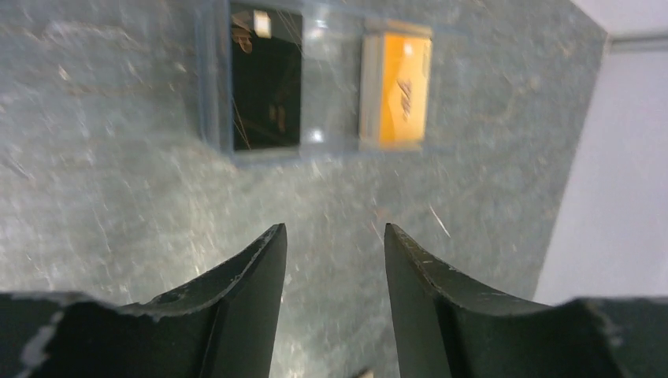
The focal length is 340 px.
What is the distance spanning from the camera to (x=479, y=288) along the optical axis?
8.1 centimetres

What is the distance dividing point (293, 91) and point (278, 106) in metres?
0.014

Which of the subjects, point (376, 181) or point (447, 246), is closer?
point (376, 181)

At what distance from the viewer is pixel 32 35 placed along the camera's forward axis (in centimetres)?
16.8

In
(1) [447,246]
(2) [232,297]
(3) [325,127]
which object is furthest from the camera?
(1) [447,246]

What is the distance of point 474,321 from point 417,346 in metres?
0.041

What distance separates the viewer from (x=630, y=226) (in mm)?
581

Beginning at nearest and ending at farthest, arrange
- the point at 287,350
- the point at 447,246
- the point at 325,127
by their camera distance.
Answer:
the point at 325,127
the point at 287,350
the point at 447,246

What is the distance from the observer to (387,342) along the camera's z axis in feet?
1.339

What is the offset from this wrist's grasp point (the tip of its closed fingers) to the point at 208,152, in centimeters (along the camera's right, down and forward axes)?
(-8.7, -4.4, 8.3)

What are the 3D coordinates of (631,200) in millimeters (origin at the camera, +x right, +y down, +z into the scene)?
(500, 17, 579)

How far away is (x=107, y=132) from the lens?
7.71 inches

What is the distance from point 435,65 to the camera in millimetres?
336

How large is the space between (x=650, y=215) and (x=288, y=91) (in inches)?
25.81

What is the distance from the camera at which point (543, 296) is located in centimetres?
69.4

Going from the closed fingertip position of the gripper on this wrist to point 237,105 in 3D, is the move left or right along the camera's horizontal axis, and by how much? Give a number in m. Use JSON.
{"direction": "left", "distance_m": 0.058}

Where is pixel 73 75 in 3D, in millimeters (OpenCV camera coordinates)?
(-142, -62, 180)

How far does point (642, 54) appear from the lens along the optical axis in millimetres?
566

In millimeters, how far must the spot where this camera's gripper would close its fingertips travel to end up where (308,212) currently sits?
146

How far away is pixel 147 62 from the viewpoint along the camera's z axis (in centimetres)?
19.8

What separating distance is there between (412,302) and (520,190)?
48.2cm

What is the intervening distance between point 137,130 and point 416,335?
197mm

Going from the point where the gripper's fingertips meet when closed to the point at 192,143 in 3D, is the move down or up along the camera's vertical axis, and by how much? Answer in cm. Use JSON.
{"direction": "up", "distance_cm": 4.9}

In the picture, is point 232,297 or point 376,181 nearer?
point 232,297

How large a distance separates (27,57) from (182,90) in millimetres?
72

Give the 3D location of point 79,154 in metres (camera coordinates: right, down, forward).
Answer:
(-0.147, -0.020, 0.191)

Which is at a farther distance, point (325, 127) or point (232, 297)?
point (325, 127)
